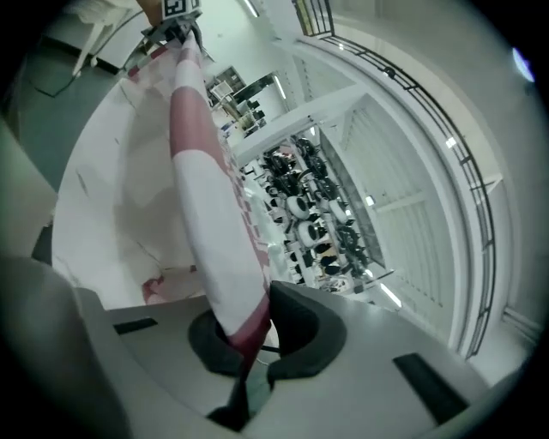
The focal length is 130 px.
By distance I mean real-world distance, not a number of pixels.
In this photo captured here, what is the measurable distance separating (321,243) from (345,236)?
68.6 cm

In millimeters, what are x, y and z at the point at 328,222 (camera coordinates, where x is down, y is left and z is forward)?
(50, -539, 1208)

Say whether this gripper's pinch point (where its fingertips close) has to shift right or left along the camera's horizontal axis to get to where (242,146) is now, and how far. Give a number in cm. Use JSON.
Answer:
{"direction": "left", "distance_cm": 39.2}

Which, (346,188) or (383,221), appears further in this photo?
(383,221)

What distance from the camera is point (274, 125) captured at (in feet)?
4.627

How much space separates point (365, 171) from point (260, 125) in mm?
4854

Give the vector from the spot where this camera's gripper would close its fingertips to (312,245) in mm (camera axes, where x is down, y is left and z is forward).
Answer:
(260, -448, 1277)

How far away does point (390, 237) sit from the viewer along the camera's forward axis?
2495 mm

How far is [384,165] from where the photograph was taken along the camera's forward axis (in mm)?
1811

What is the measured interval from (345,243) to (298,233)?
0.474 meters

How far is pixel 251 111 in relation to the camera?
5229 millimetres

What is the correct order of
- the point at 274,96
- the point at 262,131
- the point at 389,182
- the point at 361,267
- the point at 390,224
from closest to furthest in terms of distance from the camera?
the point at 361,267, the point at 262,131, the point at 389,182, the point at 390,224, the point at 274,96

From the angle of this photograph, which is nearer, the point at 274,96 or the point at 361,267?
the point at 361,267

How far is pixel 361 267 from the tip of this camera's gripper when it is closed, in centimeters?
145.6

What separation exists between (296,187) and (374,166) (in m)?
1.986

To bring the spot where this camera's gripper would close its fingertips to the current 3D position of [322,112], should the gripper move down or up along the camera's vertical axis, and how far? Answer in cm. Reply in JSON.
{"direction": "up", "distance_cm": 130.8}

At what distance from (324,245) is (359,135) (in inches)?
93.14

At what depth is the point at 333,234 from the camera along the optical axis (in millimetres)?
1218

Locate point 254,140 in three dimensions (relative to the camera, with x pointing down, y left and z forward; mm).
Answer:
(-982, 233, 1504)

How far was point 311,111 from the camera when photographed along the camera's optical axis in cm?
124.5

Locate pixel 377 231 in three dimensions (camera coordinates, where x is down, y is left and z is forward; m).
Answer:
(0.147, -1.045, 1.096)

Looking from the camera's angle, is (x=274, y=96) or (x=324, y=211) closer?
(x=324, y=211)

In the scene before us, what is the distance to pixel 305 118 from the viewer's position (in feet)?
4.256

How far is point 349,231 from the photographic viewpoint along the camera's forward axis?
1.254 metres

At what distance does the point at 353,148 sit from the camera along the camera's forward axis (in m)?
2.639

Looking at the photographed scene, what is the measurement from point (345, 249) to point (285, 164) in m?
1.247

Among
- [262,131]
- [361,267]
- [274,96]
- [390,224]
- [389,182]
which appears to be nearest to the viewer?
[361,267]
